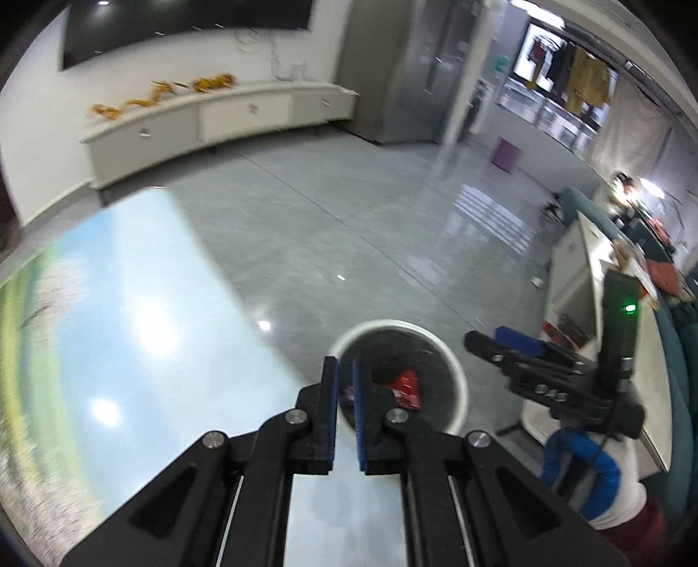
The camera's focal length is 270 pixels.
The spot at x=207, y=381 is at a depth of 0.168 m.
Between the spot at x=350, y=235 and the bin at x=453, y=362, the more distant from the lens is the spot at x=350, y=235.
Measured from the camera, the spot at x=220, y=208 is 1.015 m away.
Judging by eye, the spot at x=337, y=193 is 1.246 m from the camera.
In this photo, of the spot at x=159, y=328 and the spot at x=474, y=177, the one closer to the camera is the spot at x=159, y=328.
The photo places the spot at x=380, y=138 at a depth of 1.776 m.
